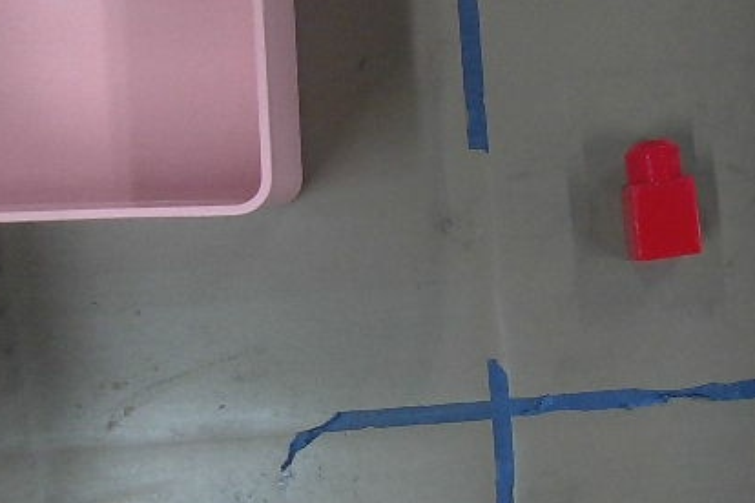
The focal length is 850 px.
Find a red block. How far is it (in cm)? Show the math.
Location: (664, 228)
Edge pixels: (652, 140), (667, 258)
Span in pixels = √((667 - 652)² + (258 - 140)²) = 119 px
Actual span ≈ 5.8 cm
Depth = focal length · actual span / span in pixels = 850 · 5.8 / 119 = 41.4 cm
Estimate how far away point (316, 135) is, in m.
0.43
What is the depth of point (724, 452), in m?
0.45
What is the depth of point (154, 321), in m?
0.44
